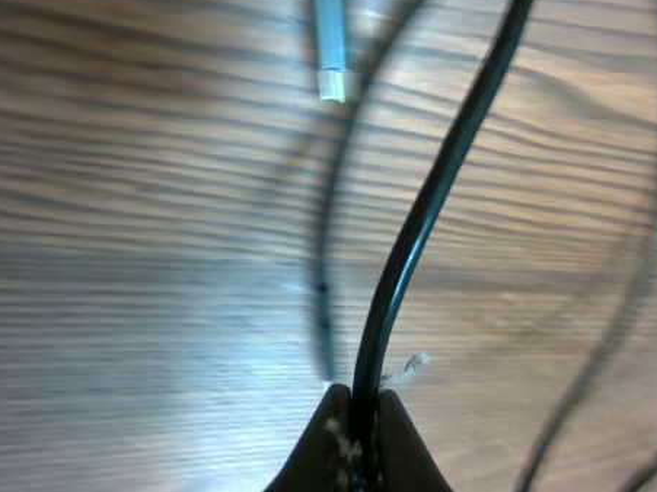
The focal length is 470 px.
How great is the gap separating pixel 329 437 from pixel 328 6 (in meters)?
0.100

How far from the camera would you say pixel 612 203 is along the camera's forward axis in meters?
0.165

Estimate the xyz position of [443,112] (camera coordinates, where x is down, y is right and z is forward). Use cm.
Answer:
(-3.9, 3.4, 13.7)

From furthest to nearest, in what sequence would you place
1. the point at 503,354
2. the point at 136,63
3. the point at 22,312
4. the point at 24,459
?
the point at 503,354
the point at 24,459
the point at 22,312
the point at 136,63

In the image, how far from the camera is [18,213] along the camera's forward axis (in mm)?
126

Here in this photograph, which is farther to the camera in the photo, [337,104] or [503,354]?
[503,354]

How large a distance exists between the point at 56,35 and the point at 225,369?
0.104 meters

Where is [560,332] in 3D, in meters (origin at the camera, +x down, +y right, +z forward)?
(0.036, 0.096, 0.187)

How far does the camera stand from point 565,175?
0.155 metres

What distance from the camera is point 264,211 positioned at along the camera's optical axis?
139 millimetres

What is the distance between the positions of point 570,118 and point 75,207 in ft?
0.488

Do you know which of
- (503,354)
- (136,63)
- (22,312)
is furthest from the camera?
(503,354)

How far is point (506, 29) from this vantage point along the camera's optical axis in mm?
128

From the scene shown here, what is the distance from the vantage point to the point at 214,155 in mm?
129

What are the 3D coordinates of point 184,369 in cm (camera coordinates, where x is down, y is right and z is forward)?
(3.9, -4.6, 15.6)

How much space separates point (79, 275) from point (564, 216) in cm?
15.6

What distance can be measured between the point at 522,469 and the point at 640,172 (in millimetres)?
149

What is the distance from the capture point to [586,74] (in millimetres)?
141

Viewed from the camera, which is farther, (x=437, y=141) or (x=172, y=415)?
(x=172, y=415)

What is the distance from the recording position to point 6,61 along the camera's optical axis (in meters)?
0.112

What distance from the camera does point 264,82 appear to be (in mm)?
124

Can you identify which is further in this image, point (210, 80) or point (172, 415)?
point (172, 415)

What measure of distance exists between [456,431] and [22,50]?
19.5 centimetres
